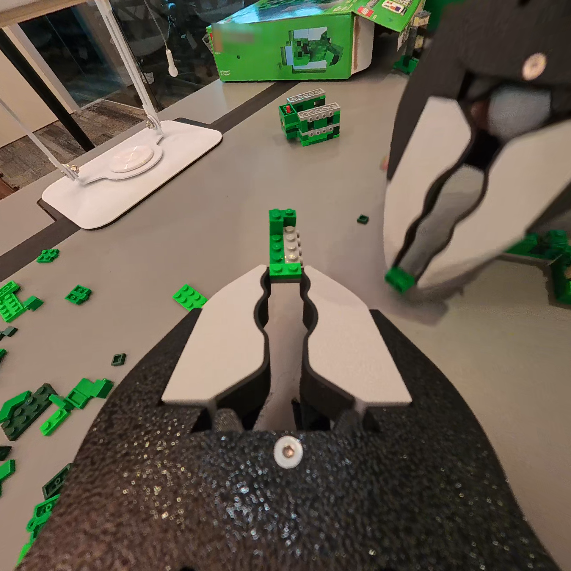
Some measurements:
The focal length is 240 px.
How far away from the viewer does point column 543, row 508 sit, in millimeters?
107 mm.
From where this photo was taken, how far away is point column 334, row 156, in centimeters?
28.3 cm.
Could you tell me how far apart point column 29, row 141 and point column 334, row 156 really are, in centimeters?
359.6 cm.
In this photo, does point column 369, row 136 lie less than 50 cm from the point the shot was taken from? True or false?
True.
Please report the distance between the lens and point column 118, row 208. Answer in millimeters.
283 mm.
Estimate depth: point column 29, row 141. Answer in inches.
94.2 in.
